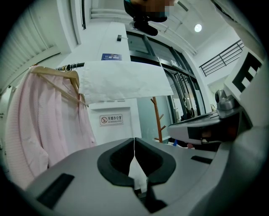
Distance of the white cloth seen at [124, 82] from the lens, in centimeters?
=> 33.0cm
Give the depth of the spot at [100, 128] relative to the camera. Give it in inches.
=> 25.4in
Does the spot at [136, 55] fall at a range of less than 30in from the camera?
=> no
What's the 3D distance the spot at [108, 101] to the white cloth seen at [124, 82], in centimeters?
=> 42.3cm
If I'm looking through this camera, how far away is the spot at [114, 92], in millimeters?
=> 306mm
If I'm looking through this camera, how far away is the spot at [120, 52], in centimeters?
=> 88.0cm
